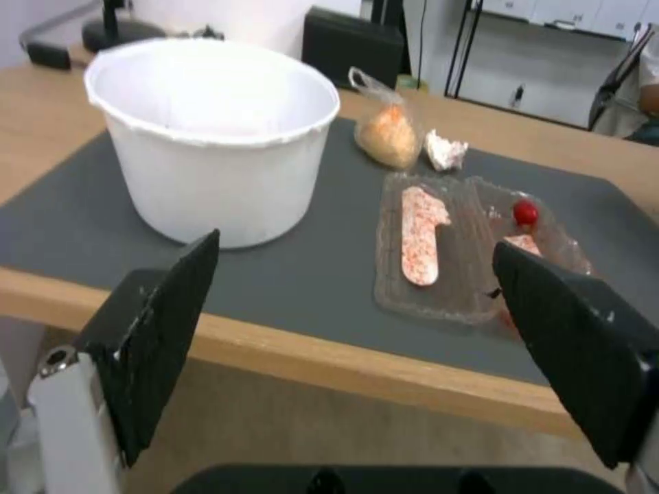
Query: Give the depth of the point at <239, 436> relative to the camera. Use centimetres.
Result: That's 101.3 centimetres.
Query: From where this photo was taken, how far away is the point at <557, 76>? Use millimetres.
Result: Depth: 2876 millimetres.
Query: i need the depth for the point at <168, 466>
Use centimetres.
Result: I'd say 93.1 centimetres.
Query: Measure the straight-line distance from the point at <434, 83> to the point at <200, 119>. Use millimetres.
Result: Looks like 2939 millimetres.
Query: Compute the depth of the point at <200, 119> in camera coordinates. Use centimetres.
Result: The point at <200, 119> sits about 39.3 centimetres away.
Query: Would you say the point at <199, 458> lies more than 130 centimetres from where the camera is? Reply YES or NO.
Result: NO.
